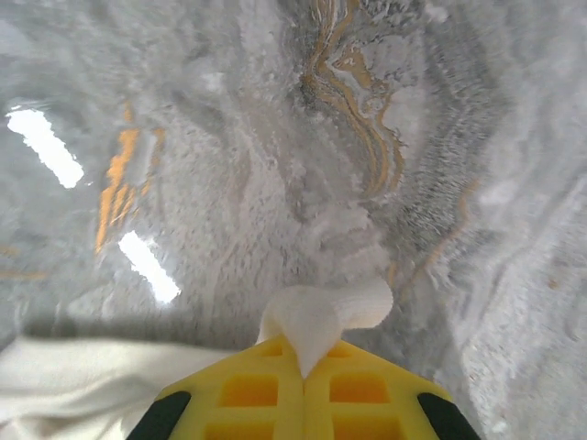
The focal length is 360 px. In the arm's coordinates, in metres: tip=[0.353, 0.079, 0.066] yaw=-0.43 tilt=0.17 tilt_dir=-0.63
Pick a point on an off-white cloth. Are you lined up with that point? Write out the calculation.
Off-white cloth: at (80, 389)
Going straight down, the gripper lands at: (280, 249)
Error right in the picture ~ -0.088 m
Error up in the picture ~ -0.058 m
Picture right, in the arm's axes = (cos(yaw), sin(yaw)) = (cos(-0.43), sin(-0.43)) = (0.909, -0.417)
Picture up, in the arm's axes = (-sin(yaw), cos(yaw)) = (0.417, 0.909)
Move = error right * picture right + error up * picture up = -0.088 * (0.909, -0.417) + (-0.058) * (0.417, 0.909) = (-0.104, -0.016) m
Goal = tip + move = (0.353, 0.079) + (-0.104, -0.016) = (0.249, 0.063) m
Distance to move = sqrt((-0.104)**2 + (-0.016)**2) = 0.105 m
Lined up (within 0.02 m)? 0.105 >= 0.02, so no
